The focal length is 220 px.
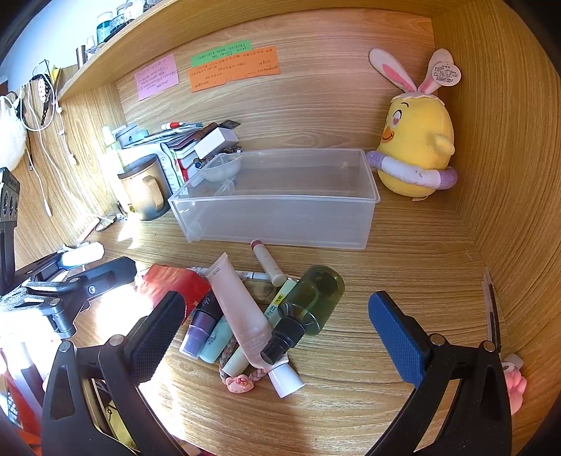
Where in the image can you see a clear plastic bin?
(281, 221)

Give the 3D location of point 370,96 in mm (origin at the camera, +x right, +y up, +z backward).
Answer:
(182, 264, -329)

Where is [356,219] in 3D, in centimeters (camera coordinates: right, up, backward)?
(8.6, 1.4, -22.3)

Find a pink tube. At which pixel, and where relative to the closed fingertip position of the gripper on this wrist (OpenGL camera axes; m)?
[242,312], offset (-0.030, -0.032, -0.047)

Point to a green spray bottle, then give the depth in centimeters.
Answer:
[312,298], 16.3 centimeters

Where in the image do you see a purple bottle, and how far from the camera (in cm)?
(202, 328), 17.8 cm

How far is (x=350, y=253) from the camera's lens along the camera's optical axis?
250 mm

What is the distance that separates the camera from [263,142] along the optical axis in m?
0.451

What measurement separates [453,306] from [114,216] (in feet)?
2.144

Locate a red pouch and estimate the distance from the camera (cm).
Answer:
[172,284], 19.3 cm

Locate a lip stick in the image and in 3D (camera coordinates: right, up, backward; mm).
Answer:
[268, 263], at (-8, -32, -227)

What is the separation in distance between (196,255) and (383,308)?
0.845ft

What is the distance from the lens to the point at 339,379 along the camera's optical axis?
14.2 cm

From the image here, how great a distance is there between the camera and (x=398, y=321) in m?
0.075

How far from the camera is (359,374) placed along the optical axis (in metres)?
0.142

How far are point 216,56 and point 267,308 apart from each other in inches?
18.84

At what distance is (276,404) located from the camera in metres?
0.132

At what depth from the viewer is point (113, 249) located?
332 mm

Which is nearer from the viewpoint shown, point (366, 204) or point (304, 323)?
point (304, 323)

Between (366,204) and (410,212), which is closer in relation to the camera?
(366,204)

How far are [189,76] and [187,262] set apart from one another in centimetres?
41.7

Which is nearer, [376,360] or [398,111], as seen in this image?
[376,360]

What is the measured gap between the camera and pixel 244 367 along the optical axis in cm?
15.2
